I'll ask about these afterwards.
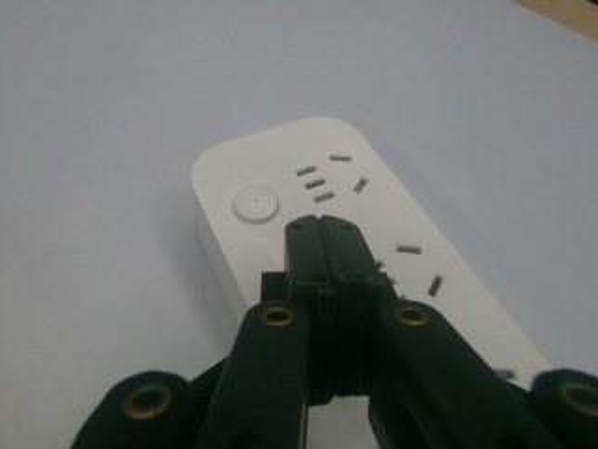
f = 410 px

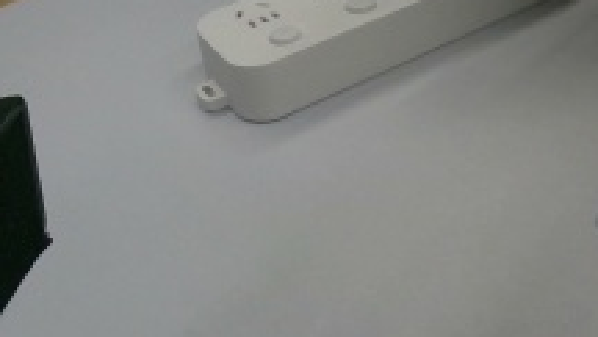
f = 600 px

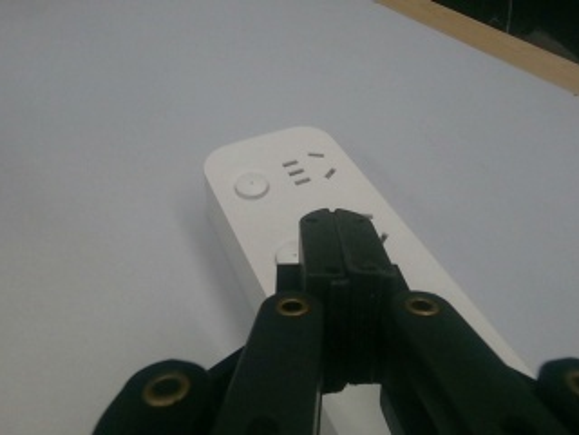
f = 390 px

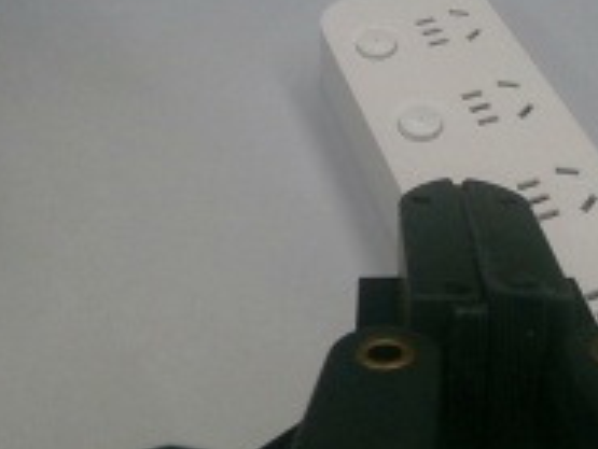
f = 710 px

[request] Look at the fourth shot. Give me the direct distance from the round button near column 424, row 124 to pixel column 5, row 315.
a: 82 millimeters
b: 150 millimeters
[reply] b
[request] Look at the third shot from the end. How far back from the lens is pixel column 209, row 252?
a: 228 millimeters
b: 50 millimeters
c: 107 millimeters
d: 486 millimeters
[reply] a
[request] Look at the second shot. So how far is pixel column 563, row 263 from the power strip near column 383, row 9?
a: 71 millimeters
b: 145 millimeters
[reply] b
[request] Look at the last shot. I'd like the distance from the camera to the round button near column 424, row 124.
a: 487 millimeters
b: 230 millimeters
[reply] b
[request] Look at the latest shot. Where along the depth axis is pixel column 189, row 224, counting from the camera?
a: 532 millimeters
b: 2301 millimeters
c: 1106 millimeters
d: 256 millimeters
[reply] d
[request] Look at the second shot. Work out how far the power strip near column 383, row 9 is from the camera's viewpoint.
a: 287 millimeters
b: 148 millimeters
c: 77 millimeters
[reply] a
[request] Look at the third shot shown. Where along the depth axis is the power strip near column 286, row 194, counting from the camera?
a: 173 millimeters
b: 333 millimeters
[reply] a
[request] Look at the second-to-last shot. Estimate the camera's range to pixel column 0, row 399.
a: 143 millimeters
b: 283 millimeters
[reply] a
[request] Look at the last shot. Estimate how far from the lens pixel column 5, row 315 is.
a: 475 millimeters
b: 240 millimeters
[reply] b
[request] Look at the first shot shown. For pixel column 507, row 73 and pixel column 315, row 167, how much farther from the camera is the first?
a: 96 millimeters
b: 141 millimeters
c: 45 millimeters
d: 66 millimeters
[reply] a
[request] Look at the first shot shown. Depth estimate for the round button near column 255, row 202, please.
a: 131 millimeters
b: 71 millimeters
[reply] a
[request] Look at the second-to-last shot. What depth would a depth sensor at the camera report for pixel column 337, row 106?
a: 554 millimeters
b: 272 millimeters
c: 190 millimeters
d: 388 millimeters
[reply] b
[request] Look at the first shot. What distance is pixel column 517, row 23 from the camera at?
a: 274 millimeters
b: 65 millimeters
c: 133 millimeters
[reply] a
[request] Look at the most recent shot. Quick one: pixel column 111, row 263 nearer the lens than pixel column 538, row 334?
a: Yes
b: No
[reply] b
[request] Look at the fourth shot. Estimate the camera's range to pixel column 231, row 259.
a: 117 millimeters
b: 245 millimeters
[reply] b
